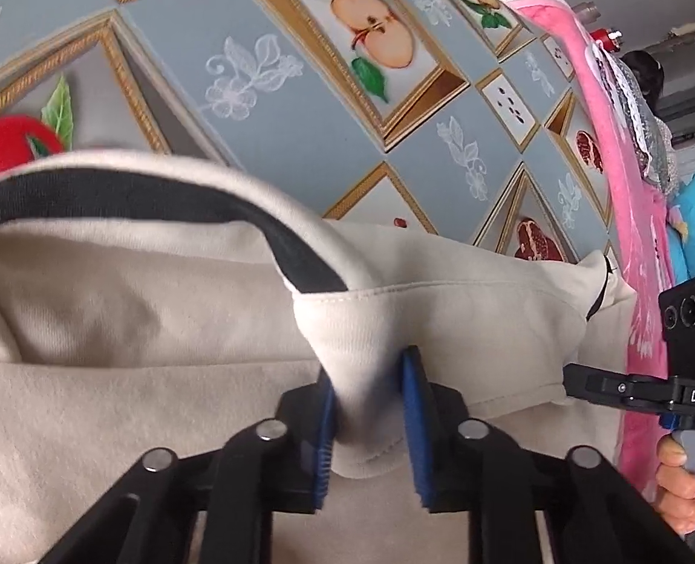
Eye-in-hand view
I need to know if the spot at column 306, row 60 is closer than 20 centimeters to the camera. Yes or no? yes
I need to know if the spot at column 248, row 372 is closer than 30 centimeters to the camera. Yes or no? yes
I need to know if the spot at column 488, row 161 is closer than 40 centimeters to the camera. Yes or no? yes
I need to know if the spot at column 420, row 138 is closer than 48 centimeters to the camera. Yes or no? yes
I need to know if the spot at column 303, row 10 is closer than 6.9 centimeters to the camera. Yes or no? no
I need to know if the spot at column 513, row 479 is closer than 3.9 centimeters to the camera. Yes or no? no
